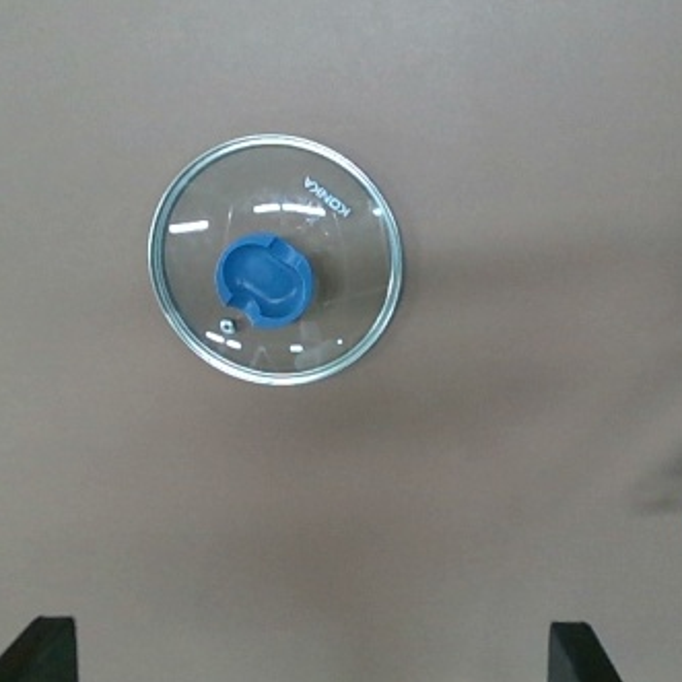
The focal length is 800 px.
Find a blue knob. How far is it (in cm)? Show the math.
Position in the image: (262, 279)
Opposite edges: (224, 250), (305, 308)
Span in the image = √((305 − 224)² + (308 − 250)²) = 100 px
Actual span ≈ 6.2 cm
Depth = focal length × actual span ÷ span in the image = 800 × 6.2 ÷ 100 = 49.6 cm
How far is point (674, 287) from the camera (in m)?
0.53
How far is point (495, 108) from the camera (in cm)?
50.5
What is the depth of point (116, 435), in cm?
58.1
